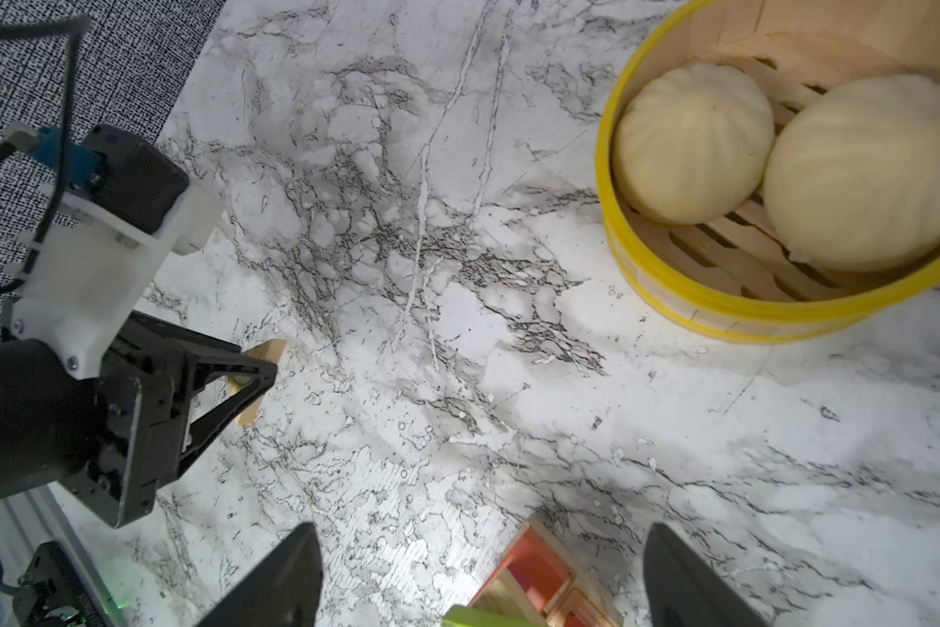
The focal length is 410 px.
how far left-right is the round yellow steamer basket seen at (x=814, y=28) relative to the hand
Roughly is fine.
Right: 0.18 m.

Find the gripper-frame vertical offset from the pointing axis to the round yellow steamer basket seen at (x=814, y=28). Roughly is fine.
Up: 0.12 m.

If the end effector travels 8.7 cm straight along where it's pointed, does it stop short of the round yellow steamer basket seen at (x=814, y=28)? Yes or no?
Yes.

